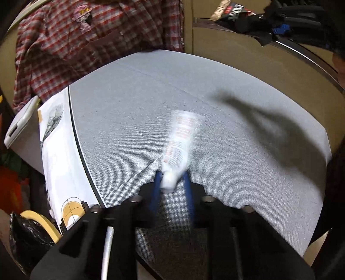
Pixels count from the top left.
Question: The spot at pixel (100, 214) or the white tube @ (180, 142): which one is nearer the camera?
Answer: The spot at pixel (100, 214) is closer to the camera.

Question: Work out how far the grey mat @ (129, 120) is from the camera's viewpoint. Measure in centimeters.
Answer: The grey mat @ (129, 120) sits about 18.3 centimeters away.

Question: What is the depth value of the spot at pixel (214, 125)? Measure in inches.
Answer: 6.6 inches or so.

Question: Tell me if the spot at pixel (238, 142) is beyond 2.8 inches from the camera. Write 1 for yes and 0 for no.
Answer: 1

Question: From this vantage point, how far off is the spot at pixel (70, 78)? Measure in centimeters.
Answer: Estimated at 44.5 centimeters.

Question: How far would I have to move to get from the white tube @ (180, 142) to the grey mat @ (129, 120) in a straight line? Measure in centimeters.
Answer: roughly 8.3 centimeters

